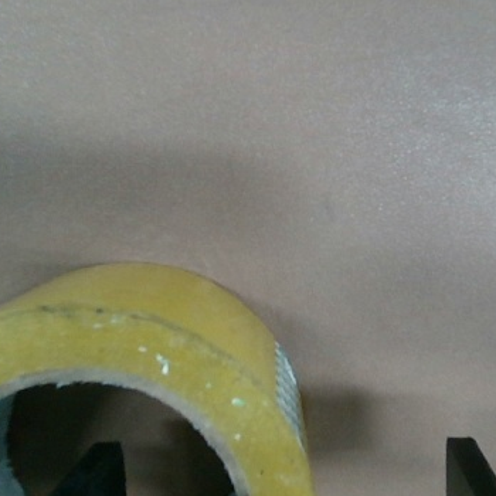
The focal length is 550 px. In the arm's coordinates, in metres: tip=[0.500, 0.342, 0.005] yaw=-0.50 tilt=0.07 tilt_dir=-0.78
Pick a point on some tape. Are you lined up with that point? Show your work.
Tape: at (150, 329)
Spot straight below the gripper: (286, 449)
Offset right in the image ~ -0.026 m
Offset up in the image ~ 0.051 m
Image right, in the arm's axes = (cos(yaw), sin(yaw)) = (cos(-0.50), sin(-0.50)) = (0.878, -0.479)
Image up, in the arm's axes = (-sin(yaw), cos(yaw)) = (0.479, 0.878)
Move = offset right * image right + offset up * image up = -0.026 * (0.878, -0.479) + 0.051 * (0.479, 0.878) = (0.002, 0.057) m
Target = tip + move = (0.500, 0.342) + (0.002, 0.057) = (0.502, 0.399) m
Length of the move = sqrt(0.002**2 + 0.057**2) = 0.057 m
Lined up (within 0.02 m)? 0.057 >= 0.02, so no
